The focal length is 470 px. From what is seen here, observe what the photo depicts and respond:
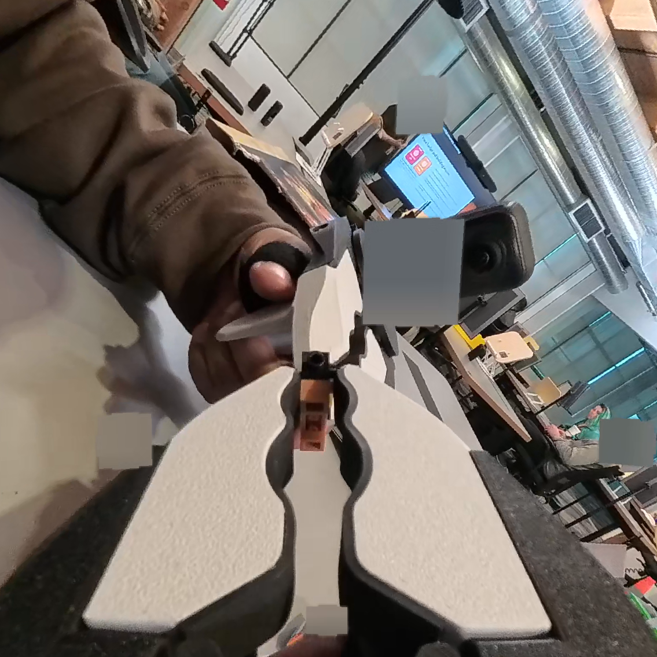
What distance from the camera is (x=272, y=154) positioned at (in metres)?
0.672

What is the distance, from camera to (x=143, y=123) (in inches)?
11.81

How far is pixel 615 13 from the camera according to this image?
4.331 metres

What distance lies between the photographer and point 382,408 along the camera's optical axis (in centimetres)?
10.7

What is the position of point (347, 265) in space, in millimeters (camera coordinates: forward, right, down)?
(215, 7, -24)

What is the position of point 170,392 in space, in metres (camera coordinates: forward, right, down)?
(0.279, -0.097, 0.042)

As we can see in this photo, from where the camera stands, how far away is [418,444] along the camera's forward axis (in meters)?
0.096

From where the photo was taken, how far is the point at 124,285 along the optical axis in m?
0.323

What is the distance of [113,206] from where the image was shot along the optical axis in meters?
0.300

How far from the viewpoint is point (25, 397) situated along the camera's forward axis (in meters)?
0.201

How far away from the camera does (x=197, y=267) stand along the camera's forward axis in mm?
296

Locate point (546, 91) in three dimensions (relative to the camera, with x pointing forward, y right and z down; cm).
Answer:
(500.8, 208.7, -218.9)
